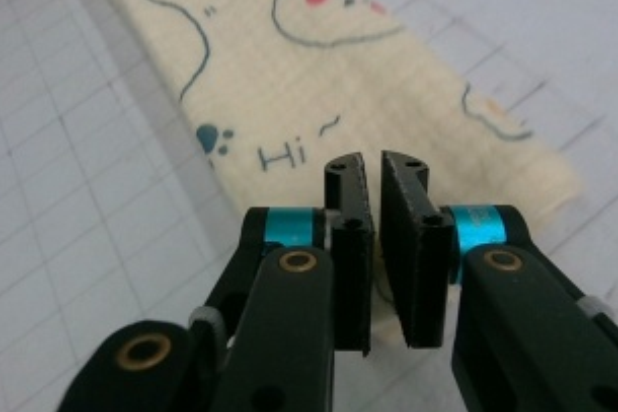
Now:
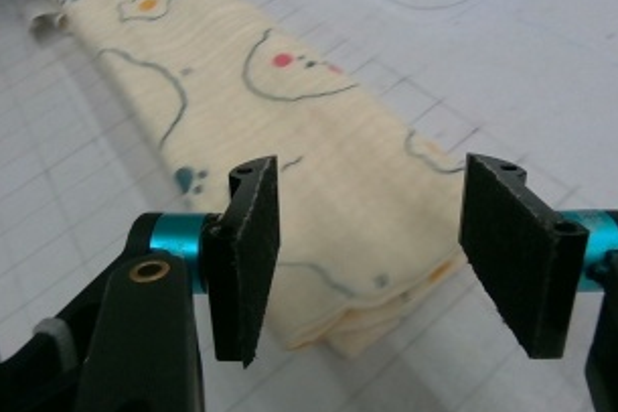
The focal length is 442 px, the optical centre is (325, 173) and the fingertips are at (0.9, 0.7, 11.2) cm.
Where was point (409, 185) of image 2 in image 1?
[465, 151]
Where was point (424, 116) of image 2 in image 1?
[479, 67]
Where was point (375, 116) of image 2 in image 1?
[425, 67]
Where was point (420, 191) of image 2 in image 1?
[478, 160]
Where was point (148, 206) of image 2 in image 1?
[169, 161]
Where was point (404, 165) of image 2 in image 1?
[459, 127]
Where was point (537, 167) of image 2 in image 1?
[615, 133]
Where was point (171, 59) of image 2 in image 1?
out of view
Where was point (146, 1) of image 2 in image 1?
out of view
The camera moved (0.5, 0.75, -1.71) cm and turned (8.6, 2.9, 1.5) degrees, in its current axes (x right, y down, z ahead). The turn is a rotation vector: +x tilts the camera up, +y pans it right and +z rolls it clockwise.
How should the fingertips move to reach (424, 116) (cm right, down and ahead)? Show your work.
In image 1: (479, 67)
Lens distortion: small
Corrected for the turn = (479, 67) rotated by (-8.6, -2.9, -1.5) degrees = (449, 133)
Parallax in x = 449 - 424 = 25 px
Pixels from centre = 449 - 325 = 124 px
Depth = (focal length * move right - pixels from centre * move ahead) / parallax = (442 * 0.5 - 124 * (-1.71)) / 25 = (221 - (-212.04)) / 25 = 433.04 / 25 = 17.3 cm
Right of the camera = (x - centre x) * depth / focal length = (424 - 325) * 17.3 / 442 = 3.9 cm
Down from the camera = (y - centre y) * depth / focal length = (116 - 173) * 17.3 / 442 = -2.2 cm
From the fingertips = (right, down, depth) - fingertips = (3.9, -2.2, 17.3) - (0.9, 0.7, 11.2) = (3.0, -2.9, 6.1) cm
Is that point where the fingertips would close? no
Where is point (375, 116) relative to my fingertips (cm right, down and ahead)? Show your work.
In image 1: (425, 67)
Lens distortion: small
Corrected for the turn = (425, 67) rotated by (-8.6, -2.9, -1.5) degrees = (398, 134)
Parallax in x = 398 - 375 = 23 px
Pixels from centre = 398 - 325 = 73 px
Depth = (focal length * move right - pixels from centre * move ahead) / parallax = (442 * 0.5 - 73 * (-1.71)) / 23 = (221 - (-124.83)) / 23 = 345.83 / 23 = 15.0 cm
Right of the camera = (x - centre x) * depth / focal length = (375 - 325) * 15.0 / 442 = 1.7 cm
Down from the camera = (y - centre y) * depth / focal length = (116 - 173) * 15.0 / 442 = -1.9 cm
From the fingertips = (right, down, depth) - fingertips = (1.7, -1.9, 15.0) - (0.9, 0.7, 11.2) = (0.8, -2.6, 3.8) cm
Is that point where the fingertips would close? no
